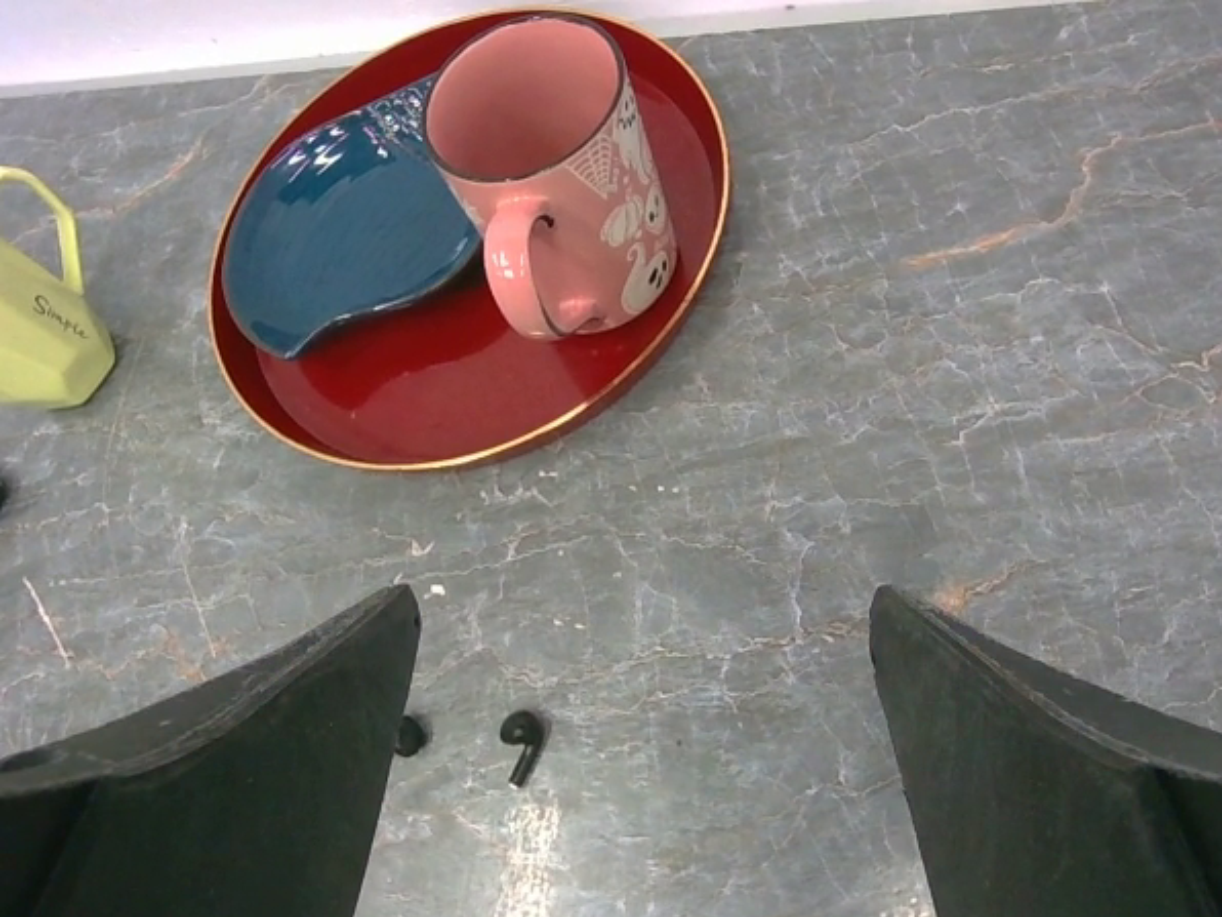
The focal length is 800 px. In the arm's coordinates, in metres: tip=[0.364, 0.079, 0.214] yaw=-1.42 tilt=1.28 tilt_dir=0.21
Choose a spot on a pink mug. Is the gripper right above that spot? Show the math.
Pink mug: pixel (536, 124)
Where the gripper would land: (755, 734)
Offset right in the image ≈ -0.068 m
Offset up in the image ≈ 0.244 m
Image right, in the arm's axes = (cos(yaw), sin(yaw)) = (cos(-1.42), sin(-1.42)) = (0.150, -0.989)
Image up, in the arm's axes = (-sin(yaw), cos(yaw)) = (0.989, 0.150)
Move = offset right × image right + offset up × image up = -0.068 × (0.150, -0.989) + 0.244 × (0.989, 0.150) = (0.231, 0.104) m
Goal = tip + move = (0.364, 0.079) + (0.231, 0.104) = (0.595, 0.183) m
Distance to move = √(0.231² + 0.104²) = 0.253 m
Lined up (within 0.02 m)? 0.253 ≥ 0.02, so no
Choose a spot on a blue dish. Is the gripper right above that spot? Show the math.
Blue dish: pixel (349, 230)
Where the gripper would land: (755, 734)
Offset right in the image ≈ -0.210 m
Offset up in the image ≈ 0.280 m
Image right, in the arm's axes = (cos(yaw), sin(yaw)) = (cos(-1.42), sin(-1.42)) = (0.150, -0.989)
Image up, in the arm's axes = (-sin(yaw), cos(yaw)) = (0.989, 0.150)
Move = offset right × image right + offset up × image up = -0.210 × (0.150, -0.989) + 0.280 × (0.989, 0.150) = (0.245, 0.250) m
Goal = tip + move = (0.364, 0.079) + (0.245, 0.250) = (0.609, 0.329) m
Distance to move = √(0.245² + 0.250²) = 0.350 m
Lined up (within 0.02 m)? 0.350 ≥ 0.02, so no
